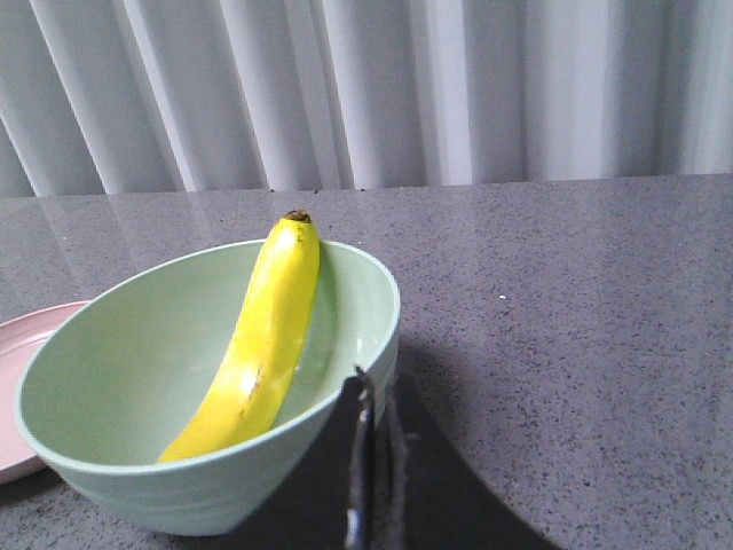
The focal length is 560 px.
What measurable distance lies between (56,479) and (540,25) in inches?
23.52

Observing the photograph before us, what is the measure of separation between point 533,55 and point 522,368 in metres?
0.395

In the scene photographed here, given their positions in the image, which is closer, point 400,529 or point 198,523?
point 400,529

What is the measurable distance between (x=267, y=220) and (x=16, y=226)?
1.312 feet

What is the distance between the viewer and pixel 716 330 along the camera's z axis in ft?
1.262

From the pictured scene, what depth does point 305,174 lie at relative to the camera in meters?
0.786

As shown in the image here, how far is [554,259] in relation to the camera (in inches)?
19.62

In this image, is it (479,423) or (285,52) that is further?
(285,52)

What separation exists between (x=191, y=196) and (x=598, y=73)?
55.3cm

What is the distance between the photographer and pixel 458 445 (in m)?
0.329

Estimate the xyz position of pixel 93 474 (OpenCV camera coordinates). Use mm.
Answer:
(-108, 83, 221)

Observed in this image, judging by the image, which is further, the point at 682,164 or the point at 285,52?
the point at 285,52

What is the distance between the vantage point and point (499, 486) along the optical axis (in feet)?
0.984

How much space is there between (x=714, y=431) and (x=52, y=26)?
87.7 cm

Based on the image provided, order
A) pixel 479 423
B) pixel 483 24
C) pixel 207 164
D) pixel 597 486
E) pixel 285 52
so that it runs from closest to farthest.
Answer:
1. pixel 597 486
2. pixel 479 423
3. pixel 483 24
4. pixel 285 52
5. pixel 207 164

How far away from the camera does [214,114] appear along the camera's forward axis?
0.778 metres

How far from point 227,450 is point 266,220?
486mm

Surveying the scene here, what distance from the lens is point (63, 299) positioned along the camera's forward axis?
22.77 inches

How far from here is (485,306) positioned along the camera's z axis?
0.450 meters

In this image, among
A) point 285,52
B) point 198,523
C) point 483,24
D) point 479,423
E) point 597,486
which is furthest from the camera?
point 285,52

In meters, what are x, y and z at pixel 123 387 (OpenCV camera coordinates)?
(-0.151, 0.076, 0.343)

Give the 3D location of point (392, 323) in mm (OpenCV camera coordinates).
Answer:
(10, 30, 273)

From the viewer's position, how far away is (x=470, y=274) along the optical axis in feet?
1.635
